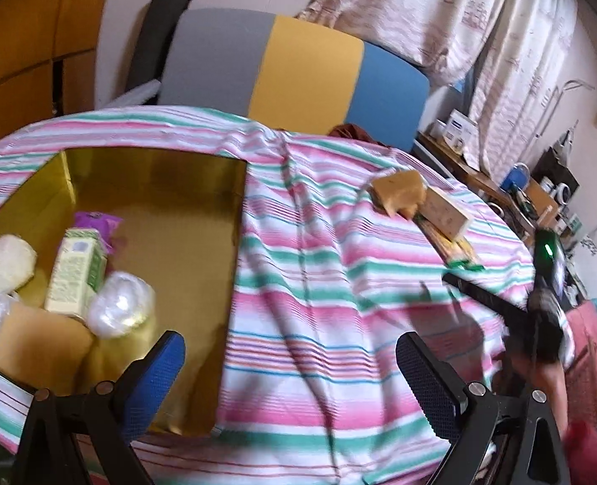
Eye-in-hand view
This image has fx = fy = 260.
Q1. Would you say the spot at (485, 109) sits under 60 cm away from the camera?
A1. No.

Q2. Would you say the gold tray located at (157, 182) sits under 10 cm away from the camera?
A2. No.

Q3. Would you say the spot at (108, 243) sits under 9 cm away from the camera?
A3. No.

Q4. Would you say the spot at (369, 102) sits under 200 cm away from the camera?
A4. Yes.

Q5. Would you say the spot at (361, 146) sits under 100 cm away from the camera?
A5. Yes.

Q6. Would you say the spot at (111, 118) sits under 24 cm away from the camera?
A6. No.

